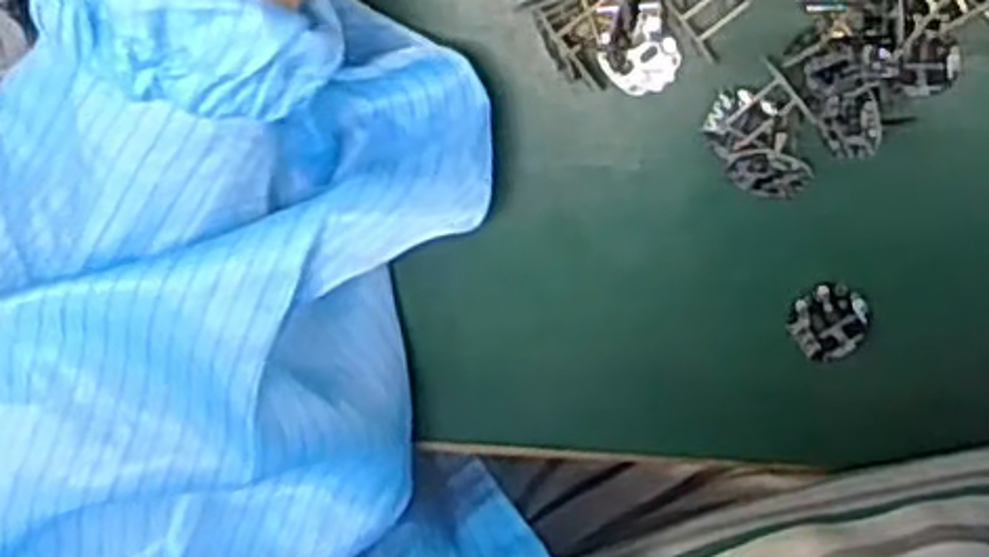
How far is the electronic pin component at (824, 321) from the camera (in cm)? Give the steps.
Edge pixels: (786, 321), (873, 321)
Real size ≈ 2.7 cm
Size in pixels = 873 − 786 = 87 px
Focal length ≈ 1290 px
Distance from the camera = focal length × real size / size in pixels = 1290 × 2.7 / 87 = 40.0 cm
